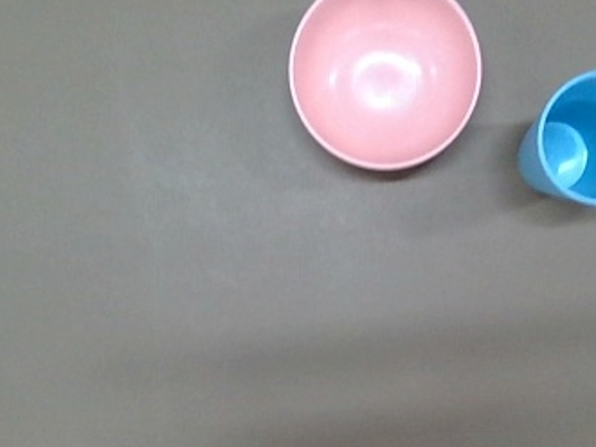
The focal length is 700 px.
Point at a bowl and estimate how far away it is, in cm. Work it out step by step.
Location: (386, 51)
Edge pixels: (298, 26), (471, 112)
Apparent size = sqrt((471 - 298)**2 + (112 - 26)**2) = 193 px
Actual size ~ 13.7 cm
Depth = focal length * actual size / apparent size = 700 * 13.7 / 193 = 49.7 cm
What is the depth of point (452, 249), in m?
0.555
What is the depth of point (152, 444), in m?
0.572
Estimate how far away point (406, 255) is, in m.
0.556
